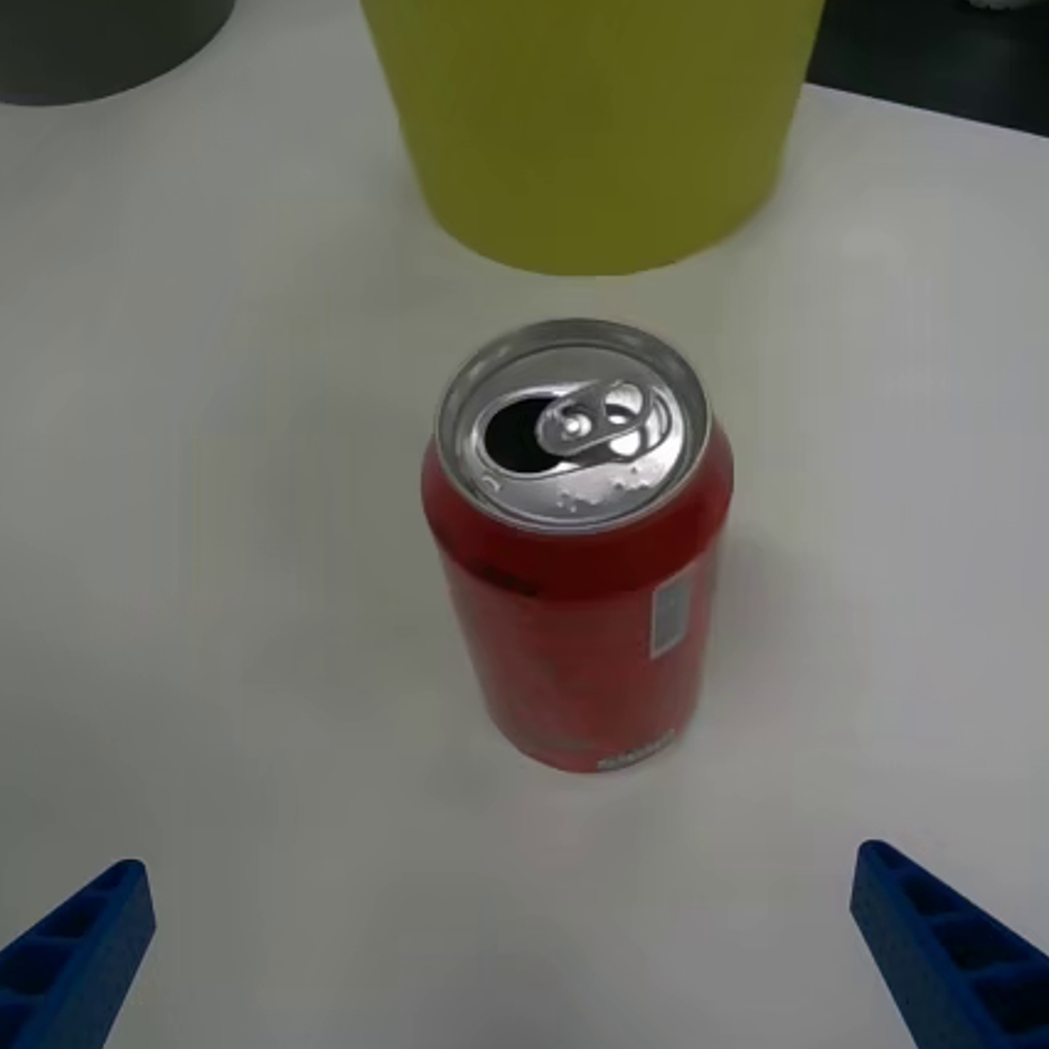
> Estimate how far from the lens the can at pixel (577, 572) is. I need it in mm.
About 182 millimetres from the camera.
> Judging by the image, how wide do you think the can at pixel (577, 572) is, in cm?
Close to 5.5 centimetres.
